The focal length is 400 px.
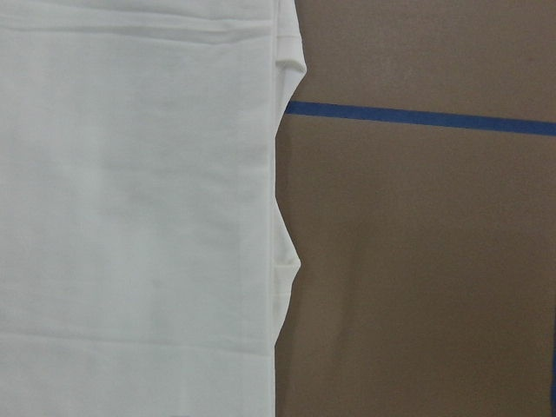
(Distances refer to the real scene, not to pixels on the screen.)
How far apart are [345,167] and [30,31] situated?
0.264 metres

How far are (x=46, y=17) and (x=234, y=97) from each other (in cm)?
16.2

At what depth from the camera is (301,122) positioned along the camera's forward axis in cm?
30.1

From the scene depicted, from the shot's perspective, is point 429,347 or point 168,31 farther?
point 168,31

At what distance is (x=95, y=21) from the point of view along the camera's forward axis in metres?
0.310

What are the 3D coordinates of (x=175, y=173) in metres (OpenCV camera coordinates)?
(-0.076, -0.025, 0.296)

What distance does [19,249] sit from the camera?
0.297 meters

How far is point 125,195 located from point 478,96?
0.272 m

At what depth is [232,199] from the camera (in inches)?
11.57

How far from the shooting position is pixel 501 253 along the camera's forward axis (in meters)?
0.290

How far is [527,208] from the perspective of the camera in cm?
29.2

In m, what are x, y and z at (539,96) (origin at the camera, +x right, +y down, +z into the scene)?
(0.194, -0.082, 0.297)

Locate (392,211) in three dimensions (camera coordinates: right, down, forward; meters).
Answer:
(0.083, 0.003, 0.294)

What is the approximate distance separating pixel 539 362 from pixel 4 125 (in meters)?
0.429

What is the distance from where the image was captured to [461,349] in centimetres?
28.6

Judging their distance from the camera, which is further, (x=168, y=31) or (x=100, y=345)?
(x=168, y=31)

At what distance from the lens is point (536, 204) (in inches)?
11.48

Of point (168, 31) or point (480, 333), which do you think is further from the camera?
point (168, 31)

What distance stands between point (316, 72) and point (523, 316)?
0.762 ft

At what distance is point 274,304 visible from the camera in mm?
286

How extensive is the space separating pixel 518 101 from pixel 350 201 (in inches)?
5.72
